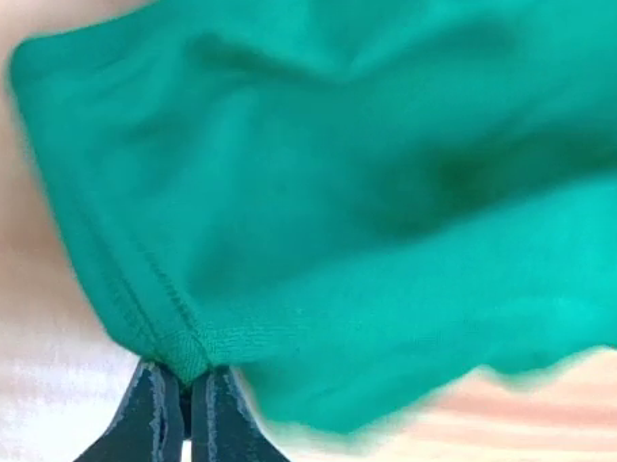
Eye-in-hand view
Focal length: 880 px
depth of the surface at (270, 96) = 334 mm
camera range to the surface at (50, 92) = 294 mm
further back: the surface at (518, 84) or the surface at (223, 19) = The surface at (518, 84)
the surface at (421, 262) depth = 352 mm
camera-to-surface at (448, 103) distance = 372 mm
